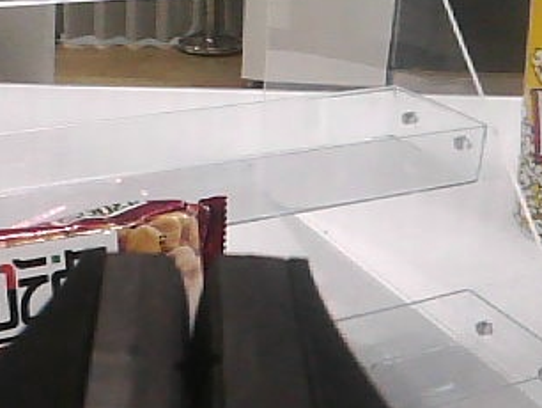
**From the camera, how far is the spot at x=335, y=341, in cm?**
about 9.7 cm

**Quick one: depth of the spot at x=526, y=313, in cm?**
about 54.7 cm

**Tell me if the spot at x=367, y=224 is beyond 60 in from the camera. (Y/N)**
N

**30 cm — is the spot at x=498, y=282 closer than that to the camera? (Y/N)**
N

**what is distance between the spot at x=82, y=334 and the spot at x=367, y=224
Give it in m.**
about 0.566 m

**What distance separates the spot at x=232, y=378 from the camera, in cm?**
about 8.6 cm

